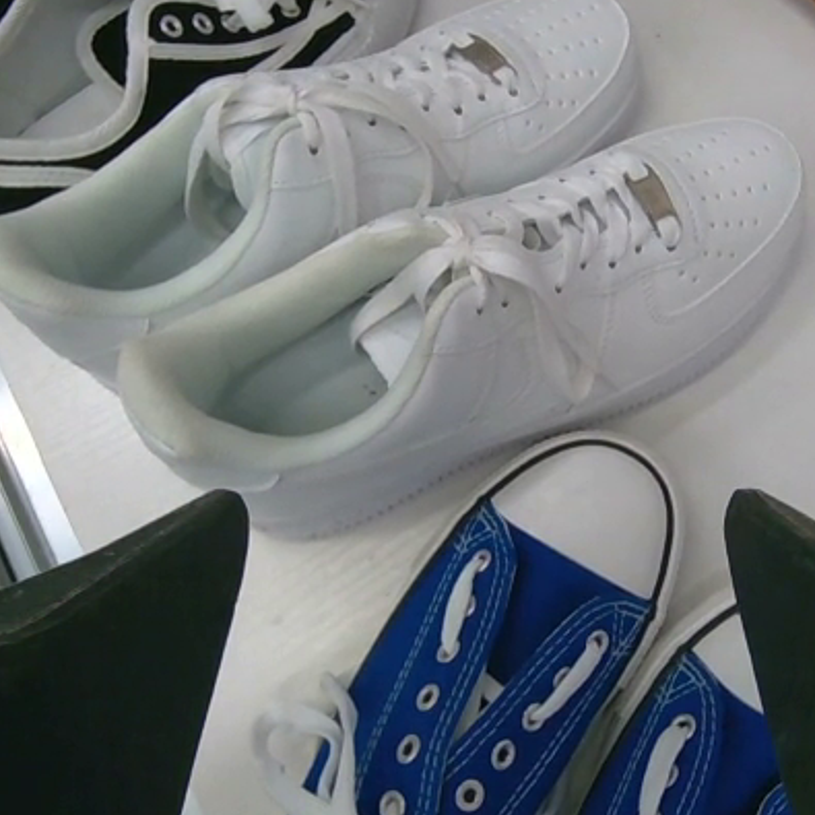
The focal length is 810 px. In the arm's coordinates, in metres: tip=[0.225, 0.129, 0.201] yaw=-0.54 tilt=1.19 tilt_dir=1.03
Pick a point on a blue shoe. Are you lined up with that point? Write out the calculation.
Blue shoe: pixel (683, 805)
Going straight down, the gripper lands at: (482, 588)
Gap right in the picture ~ 0.065 m
Gap up in the picture ~ -0.069 m
Picture right, in the arm's axes = (cos(yaw), sin(yaw)) = (cos(-0.54), sin(-0.54)) = (0.858, -0.514)
Picture up, in the arm's axes = (-sin(yaw), cos(yaw)) = (0.514, 0.858)
Move = gap right * picture right + gap up * picture up = 0.065 * (0.858, -0.514) + (-0.069) * (0.514, 0.858) = (0.020, -0.093) m
Target = tip + move = (0.225, 0.129) + (0.020, -0.093) = (0.245, 0.036) m
Length of the move = sqrt(0.020**2 + (-0.093)**2) = 0.095 m
Lined up (within 0.02 m)? 0.095 >= 0.02, so no
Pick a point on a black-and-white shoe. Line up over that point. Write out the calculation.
Black-and-white shoe: pixel (128, 21)
Going straight down, the gripper lands at: (482, 588)
Gap right in the picture ~ -0.140 m
Gap up in the picture ~ 0.211 m
Picture right, in the arm's axes = (cos(yaw), sin(yaw)) = (cos(-0.54), sin(-0.54)) = (0.858, -0.514)
Picture up, in the arm's axes = (-sin(yaw), cos(yaw)) = (0.514, 0.858)
Move = gap right * picture right + gap up * picture up = -0.140 * (0.858, -0.514) + 0.211 * (0.514, 0.858) = (-0.012, 0.253) m
Target = tip + move = (0.225, 0.129) + (-0.012, 0.253) = (0.213, 0.382) m
Length of the move = sqrt((-0.012)**2 + 0.253**2) = 0.253 m
Lined up before the move (within 0.02 m)? 0.253 >= 0.02, so no
